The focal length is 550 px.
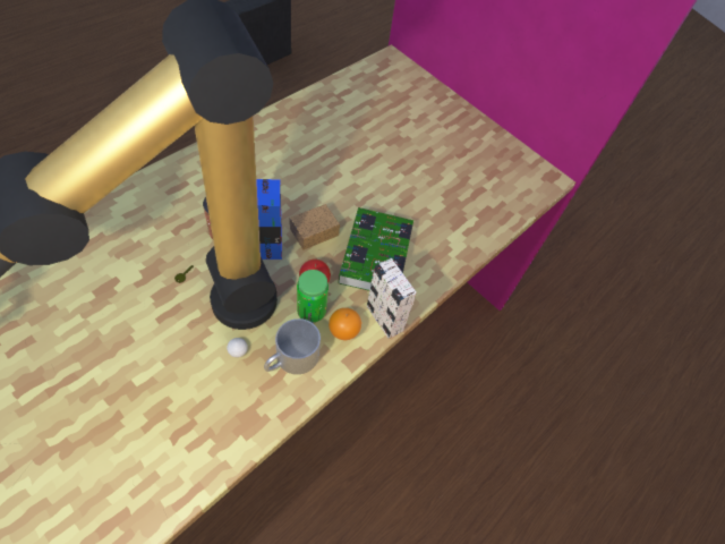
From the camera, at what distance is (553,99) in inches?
56.59

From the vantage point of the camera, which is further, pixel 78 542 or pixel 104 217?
pixel 104 217

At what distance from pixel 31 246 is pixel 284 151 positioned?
806 millimetres

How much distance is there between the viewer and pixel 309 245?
131.4cm

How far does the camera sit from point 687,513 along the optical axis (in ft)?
5.866

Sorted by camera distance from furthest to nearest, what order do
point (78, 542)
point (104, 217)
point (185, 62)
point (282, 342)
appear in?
point (104, 217) > point (282, 342) > point (78, 542) > point (185, 62)

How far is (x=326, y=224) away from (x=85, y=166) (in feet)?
2.085

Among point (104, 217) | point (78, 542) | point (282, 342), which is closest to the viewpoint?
point (78, 542)

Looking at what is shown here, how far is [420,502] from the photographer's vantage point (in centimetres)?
173.9

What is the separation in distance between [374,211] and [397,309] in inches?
13.36

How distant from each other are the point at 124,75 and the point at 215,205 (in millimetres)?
2099

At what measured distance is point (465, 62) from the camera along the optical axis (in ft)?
5.229

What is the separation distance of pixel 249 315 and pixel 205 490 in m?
0.341

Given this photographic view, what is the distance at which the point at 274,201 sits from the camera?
113.9cm

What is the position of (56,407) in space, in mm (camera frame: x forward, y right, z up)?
(1073, -566, -251)

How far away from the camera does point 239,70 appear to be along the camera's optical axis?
677 millimetres

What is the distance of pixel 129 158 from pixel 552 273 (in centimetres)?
189.1

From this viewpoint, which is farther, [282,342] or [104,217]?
[104,217]

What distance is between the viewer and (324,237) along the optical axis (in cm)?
132.0

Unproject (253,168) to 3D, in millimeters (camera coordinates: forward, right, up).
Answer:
(864, -166, 159)

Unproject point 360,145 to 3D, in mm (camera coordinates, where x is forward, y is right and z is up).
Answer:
(1521, -4, 345)

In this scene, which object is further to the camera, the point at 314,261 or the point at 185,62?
the point at 314,261

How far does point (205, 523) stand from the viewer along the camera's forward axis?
1.660m
